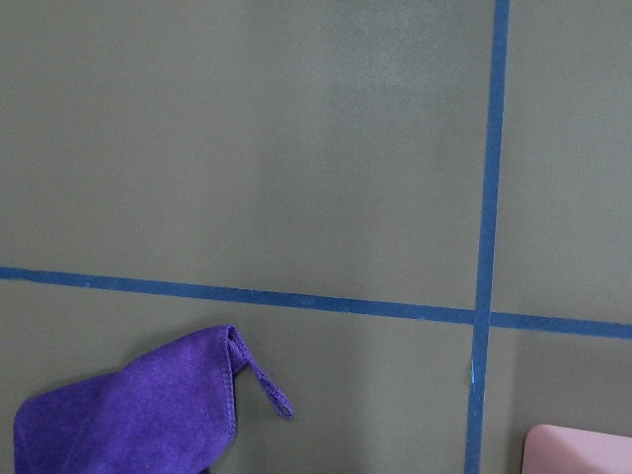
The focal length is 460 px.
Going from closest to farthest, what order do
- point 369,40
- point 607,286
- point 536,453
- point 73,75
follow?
point 536,453 < point 607,286 < point 369,40 < point 73,75

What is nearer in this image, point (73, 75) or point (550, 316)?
point (550, 316)

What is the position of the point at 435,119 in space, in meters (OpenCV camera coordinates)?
(0.085, -0.082, 0.325)

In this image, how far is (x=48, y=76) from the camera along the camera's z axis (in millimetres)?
362

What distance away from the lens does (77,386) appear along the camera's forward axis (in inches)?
13.24

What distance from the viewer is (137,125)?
35.1cm

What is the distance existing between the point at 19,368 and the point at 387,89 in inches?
13.81

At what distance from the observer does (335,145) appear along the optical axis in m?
0.333

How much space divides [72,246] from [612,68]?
1.355ft

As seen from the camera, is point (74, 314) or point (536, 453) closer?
point (536, 453)

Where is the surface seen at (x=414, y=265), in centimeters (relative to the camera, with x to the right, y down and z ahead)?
(6.8, 2.1, 32.1)

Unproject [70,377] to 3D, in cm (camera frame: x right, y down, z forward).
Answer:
(-18.7, 10.8, 34.6)

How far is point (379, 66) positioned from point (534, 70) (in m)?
0.108

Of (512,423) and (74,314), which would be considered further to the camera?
(74,314)

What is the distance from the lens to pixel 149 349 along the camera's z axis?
34.0 cm

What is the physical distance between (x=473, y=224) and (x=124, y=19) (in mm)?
309

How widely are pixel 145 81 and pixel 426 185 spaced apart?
0.227m

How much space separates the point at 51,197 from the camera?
35.5 cm

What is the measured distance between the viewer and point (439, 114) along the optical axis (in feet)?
1.067

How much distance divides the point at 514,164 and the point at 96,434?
330 mm

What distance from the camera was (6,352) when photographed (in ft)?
1.158

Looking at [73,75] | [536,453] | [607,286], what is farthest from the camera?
[73,75]

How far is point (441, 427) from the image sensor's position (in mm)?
312
